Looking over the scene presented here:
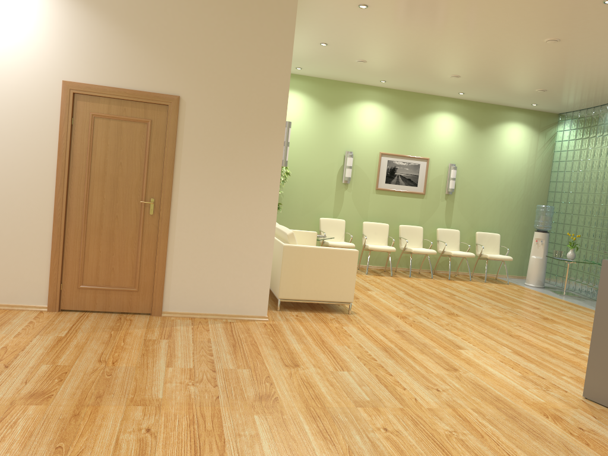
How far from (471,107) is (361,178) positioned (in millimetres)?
2567

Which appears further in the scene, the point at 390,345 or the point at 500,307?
the point at 500,307

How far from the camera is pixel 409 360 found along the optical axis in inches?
179

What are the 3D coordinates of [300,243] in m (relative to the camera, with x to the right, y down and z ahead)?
(-0.05, 0.22, 7.82)

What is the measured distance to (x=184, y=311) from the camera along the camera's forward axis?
5176mm

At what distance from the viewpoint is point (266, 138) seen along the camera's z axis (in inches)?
204

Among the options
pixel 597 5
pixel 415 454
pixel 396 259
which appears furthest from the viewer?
pixel 396 259

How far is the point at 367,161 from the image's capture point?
971 centimetres

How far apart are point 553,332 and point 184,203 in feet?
14.6

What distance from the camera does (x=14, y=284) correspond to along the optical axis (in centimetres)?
482

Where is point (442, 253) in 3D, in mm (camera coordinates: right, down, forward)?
(2551, 477, 9730)

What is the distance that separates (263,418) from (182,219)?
249cm

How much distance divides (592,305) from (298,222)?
5000mm

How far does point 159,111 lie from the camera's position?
4955 millimetres

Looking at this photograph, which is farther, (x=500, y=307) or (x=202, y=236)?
(x=500, y=307)

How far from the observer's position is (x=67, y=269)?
16.1ft

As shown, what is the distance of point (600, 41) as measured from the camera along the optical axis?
5.91 meters

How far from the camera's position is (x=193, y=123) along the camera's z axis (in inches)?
198

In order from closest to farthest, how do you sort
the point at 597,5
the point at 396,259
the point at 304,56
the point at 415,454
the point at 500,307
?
the point at 415,454
the point at 597,5
the point at 500,307
the point at 304,56
the point at 396,259

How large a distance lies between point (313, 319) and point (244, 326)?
87cm

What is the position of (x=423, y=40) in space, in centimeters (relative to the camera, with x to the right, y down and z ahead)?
(148, -233, 653)

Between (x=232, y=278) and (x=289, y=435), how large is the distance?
2.47m

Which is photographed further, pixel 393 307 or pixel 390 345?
pixel 393 307
